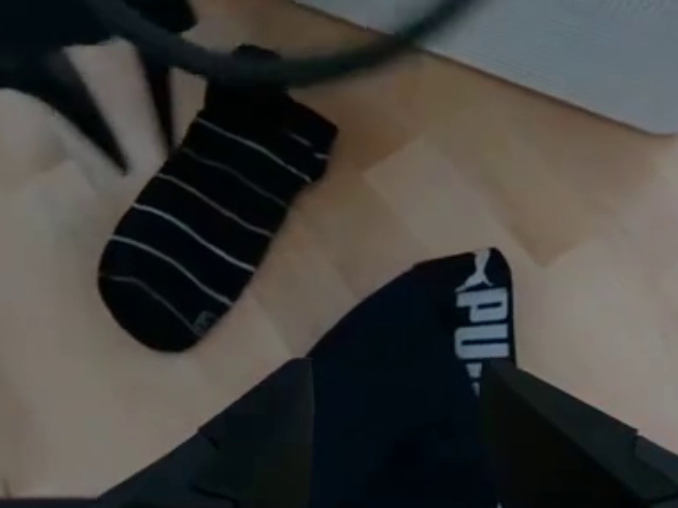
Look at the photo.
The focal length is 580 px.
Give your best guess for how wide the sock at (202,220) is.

The sock at (202,220): about 7.4 cm.

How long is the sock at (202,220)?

Somewhere around 15.8 cm.

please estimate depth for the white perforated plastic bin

26.3 cm, roughly.

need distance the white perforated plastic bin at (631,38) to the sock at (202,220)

Somewhere around 22.6 cm.

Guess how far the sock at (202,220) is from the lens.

It's roughly 30.5 cm from the lens.

